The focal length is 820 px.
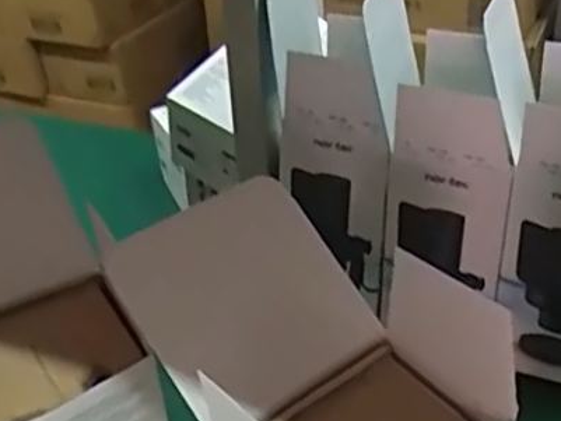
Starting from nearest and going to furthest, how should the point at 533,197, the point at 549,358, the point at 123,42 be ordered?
the point at 533,197 < the point at 549,358 < the point at 123,42

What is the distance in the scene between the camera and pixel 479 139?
0.714 metres

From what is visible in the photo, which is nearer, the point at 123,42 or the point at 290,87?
the point at 290,87

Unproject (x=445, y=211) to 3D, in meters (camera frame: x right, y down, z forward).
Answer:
(0.156, 0.001, 0.773)

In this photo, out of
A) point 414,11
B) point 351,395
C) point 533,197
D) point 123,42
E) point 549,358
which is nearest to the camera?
point 351,395

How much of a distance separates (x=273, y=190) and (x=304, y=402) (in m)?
0.140

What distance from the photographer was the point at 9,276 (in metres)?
0.748

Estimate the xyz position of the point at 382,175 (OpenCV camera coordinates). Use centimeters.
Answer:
(9.8, -3.4, 79.1)

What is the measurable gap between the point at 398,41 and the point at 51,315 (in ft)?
1.320

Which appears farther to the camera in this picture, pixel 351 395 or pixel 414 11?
pixel 414 11

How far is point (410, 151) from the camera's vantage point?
2.435 ft

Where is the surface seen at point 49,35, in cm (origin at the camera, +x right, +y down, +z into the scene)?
(-56.1, -42.6, 203.8)

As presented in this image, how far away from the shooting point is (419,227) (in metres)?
0.797

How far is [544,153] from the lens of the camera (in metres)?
0.695

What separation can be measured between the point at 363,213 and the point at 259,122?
138 millimetres

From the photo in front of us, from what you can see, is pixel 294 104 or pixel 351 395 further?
pixel 294 104

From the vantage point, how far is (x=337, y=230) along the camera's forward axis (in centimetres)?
83.7

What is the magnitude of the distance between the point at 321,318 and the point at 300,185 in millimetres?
280

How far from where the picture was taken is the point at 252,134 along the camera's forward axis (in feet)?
2.754

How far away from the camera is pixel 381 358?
545 mm

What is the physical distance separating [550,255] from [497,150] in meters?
0.112

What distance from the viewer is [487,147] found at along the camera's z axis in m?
0.714

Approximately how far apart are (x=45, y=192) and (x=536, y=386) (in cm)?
51.7
